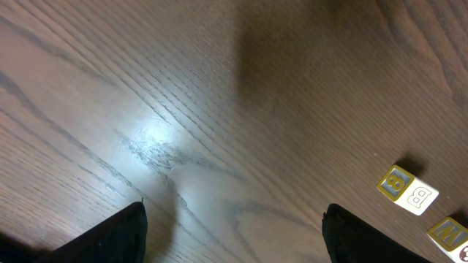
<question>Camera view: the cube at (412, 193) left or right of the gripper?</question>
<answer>Right.</answer>
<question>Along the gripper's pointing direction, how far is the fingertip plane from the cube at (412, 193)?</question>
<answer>9.3 centimetres.</answer>
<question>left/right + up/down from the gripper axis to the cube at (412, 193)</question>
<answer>Right 15.8 centimetres; down 6.9 centimetres.</answer>
